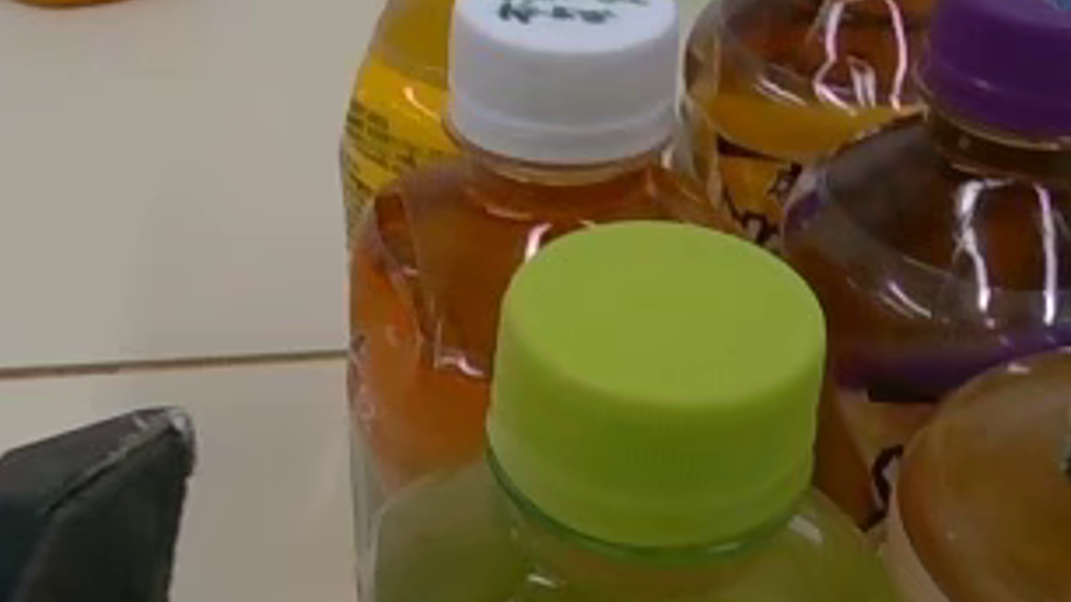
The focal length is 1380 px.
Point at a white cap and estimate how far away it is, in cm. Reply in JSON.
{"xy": [561, 47], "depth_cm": 17.0}
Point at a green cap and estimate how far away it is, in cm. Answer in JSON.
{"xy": [656, 344], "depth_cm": 12.2}
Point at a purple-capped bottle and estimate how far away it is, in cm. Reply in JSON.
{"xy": [957, 239], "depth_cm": 19.5}
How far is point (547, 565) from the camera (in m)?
0.130
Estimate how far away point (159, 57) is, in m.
0.500
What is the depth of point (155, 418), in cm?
10.2
